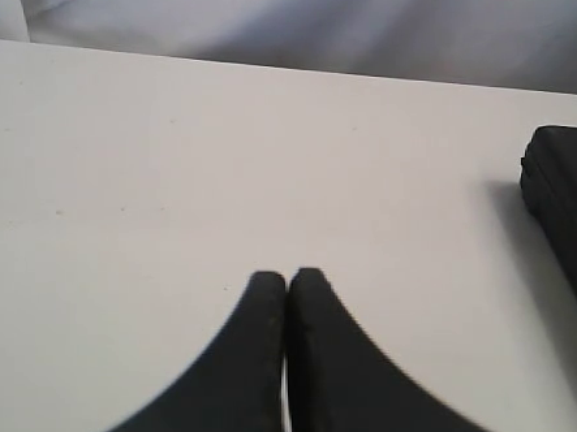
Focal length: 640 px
The spot at pixel (46,46) — depth (m)?
0.682 metres.
Is the spot at pixel (554,380) more distant from the camera than 0.3 metres? Reply YES or NO.
YES.
Which is more close to camera, the spot at pixel (289,354) or the spot at pixel (55,238)?
The spot at pixel (289,354).
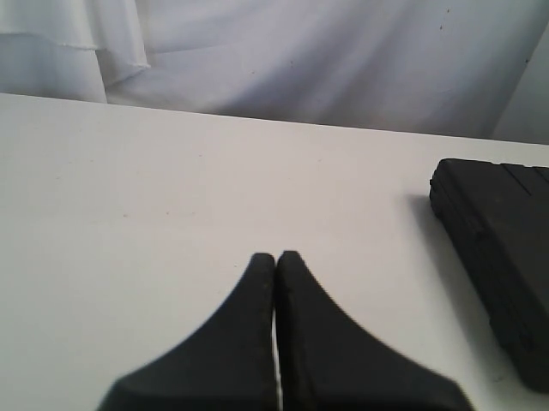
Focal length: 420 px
The case located at (507,248) — depth (m)?
0.350 metres.
Is the spot at pixel (527,207) more distant from the camera than 0.85 metres? Reply YES or NO.
NO.
Which is more close to camera, the spot at pixel (116,23) or the spot at pixel (13,152)?
The spot at pixel (13,152).
